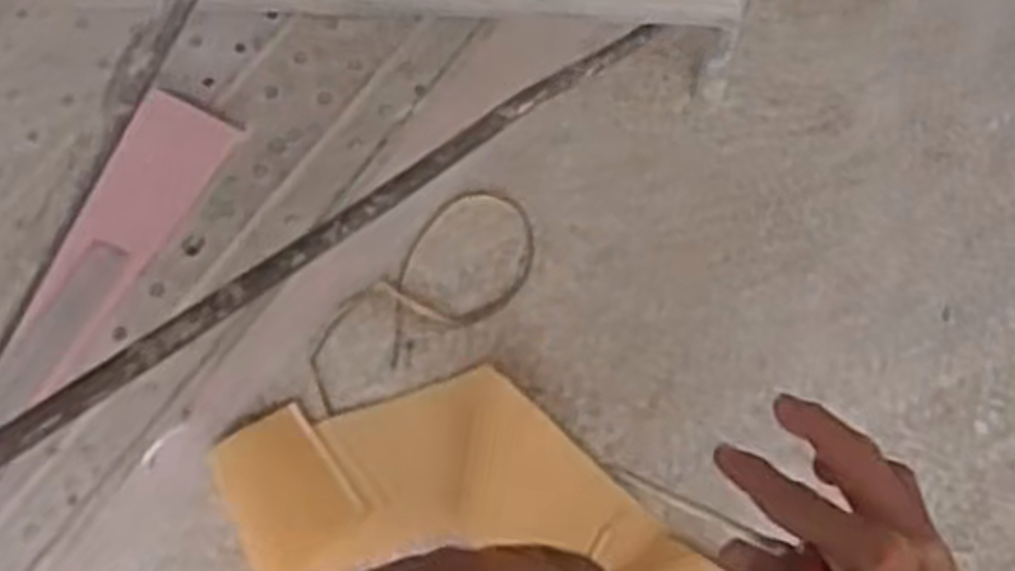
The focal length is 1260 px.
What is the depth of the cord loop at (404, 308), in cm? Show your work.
Edge pixels: (522, 206), (320, 408)
Actual span ≈ 40.6 cm
Span in pixels = sqrt((522 - 320)^2 + (408 - 206)^2) = 286 px
Depth = focal length * actual span / span in pixels = 1260 * 40.6 / 286 = 178.9 cm
